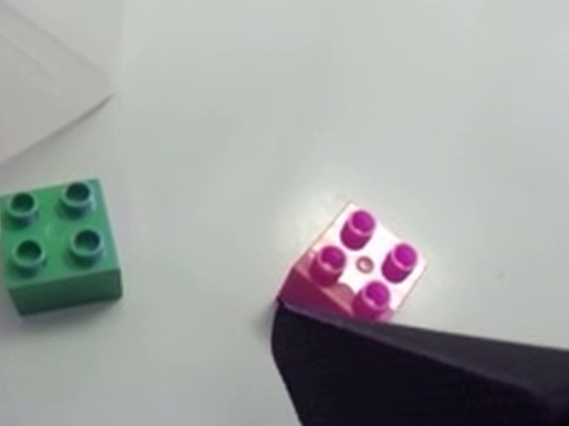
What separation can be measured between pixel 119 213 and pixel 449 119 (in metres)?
0.143

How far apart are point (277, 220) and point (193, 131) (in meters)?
0.046

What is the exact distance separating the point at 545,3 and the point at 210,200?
0.873 ft

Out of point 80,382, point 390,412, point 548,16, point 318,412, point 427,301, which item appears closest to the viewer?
point 390,412

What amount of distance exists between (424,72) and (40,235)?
18.0cm

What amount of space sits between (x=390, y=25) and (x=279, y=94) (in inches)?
3.20

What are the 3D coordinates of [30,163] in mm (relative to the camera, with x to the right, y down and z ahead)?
(-87, -17, 178)

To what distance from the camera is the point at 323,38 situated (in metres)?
0.244

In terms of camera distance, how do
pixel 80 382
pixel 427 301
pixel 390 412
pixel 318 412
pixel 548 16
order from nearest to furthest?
pixel 390 412 < pixel 318 412 < pixel 80 382 < pixel 427 301 < pixel 548 16

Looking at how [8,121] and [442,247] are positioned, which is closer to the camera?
[8,121]

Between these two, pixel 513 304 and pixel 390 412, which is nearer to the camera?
pixel 390 412

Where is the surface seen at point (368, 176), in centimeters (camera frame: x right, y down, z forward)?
(3.1, -1.3, 20.5)

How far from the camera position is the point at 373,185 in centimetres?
20.3

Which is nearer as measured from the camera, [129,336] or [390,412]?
[390,412]

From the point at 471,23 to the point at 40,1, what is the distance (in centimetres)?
22.5

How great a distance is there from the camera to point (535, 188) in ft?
0.725

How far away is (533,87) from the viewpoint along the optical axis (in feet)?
0.850

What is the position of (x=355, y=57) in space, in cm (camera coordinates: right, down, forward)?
(3.4, -6.7, 24.1)

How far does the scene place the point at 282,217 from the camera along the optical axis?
0.615ft

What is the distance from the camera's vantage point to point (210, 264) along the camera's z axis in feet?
0.566

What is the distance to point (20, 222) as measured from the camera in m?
0.143

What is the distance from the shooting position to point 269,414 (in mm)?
151

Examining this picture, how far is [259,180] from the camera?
19.4 cm
